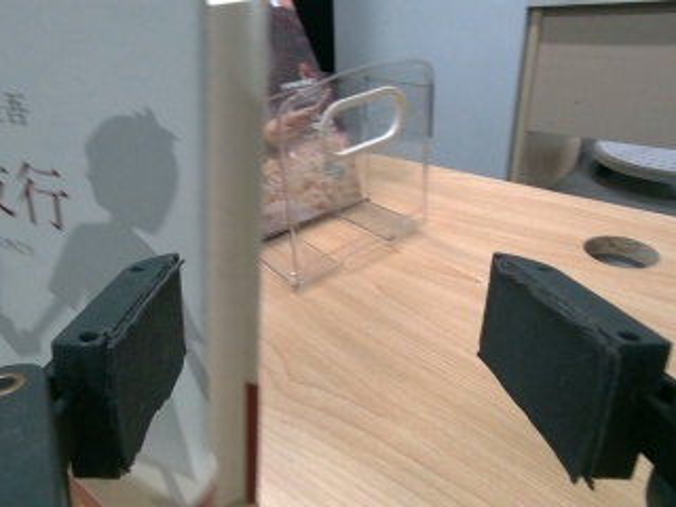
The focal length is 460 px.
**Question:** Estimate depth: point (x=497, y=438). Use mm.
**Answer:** 238

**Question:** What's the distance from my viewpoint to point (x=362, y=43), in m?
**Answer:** 1.733

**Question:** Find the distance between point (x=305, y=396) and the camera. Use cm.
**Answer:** 26.6

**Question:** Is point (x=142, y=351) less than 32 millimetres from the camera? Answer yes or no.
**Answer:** No

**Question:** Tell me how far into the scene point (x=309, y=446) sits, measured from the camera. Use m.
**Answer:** 0.237

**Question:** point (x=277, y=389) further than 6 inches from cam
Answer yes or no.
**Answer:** Yes

